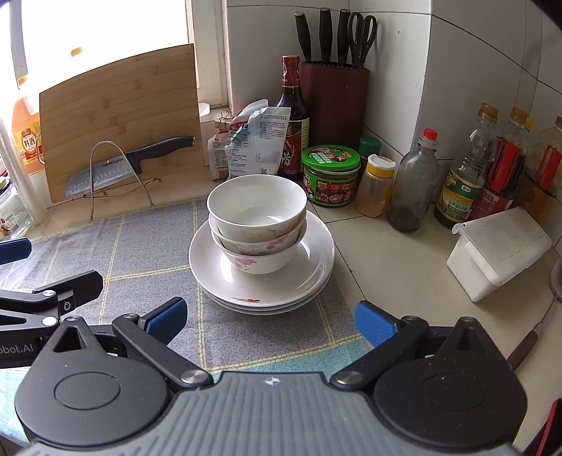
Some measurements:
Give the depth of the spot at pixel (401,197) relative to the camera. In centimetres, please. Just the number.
37.3

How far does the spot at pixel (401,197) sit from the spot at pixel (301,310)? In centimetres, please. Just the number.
23.8

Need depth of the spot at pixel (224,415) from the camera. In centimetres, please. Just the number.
4.2

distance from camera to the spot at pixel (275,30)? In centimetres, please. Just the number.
38.8

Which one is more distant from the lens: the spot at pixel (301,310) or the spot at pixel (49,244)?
spot at pixel (49,244)

